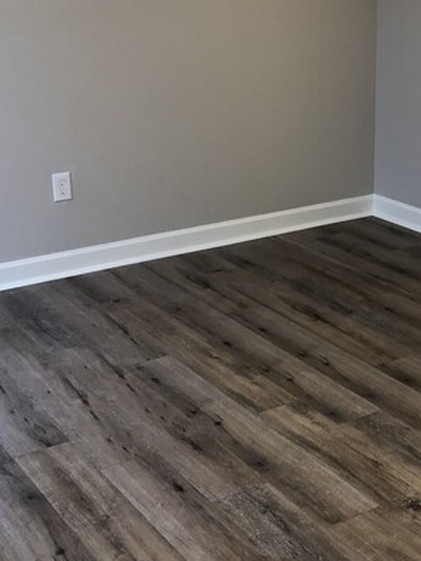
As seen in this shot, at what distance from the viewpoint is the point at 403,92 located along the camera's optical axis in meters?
4.90

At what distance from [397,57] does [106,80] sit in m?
1.53

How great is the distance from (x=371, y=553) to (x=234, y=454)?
600mm

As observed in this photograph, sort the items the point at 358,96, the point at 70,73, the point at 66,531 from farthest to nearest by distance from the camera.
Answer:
the point at 358,96 > the point at 70,73 > the point at 66,531

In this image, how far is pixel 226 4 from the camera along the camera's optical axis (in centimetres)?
450

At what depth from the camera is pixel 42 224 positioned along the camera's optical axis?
436 centimetres

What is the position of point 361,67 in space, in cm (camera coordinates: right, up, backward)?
(77, 109, -498)

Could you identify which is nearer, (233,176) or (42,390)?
(42,390)

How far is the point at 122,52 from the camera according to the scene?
4300mm

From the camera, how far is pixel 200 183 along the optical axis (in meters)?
4.69

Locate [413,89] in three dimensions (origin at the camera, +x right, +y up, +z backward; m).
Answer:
(1.01, 0.95, -4.83)

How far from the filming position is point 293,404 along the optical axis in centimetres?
324

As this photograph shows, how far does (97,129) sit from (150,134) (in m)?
0.26

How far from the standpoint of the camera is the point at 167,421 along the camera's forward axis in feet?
10.4

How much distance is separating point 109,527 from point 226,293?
1.72 metres

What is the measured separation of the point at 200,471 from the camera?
9.43 feet

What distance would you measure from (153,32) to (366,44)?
122cm

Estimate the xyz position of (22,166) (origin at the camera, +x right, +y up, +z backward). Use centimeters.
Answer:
(-79, 48, -423)

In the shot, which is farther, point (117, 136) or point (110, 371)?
point (117, 136)

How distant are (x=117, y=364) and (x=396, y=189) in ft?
7.04

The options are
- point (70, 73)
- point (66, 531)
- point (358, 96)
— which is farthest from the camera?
point (358, 96)

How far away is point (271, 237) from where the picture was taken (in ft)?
16.2
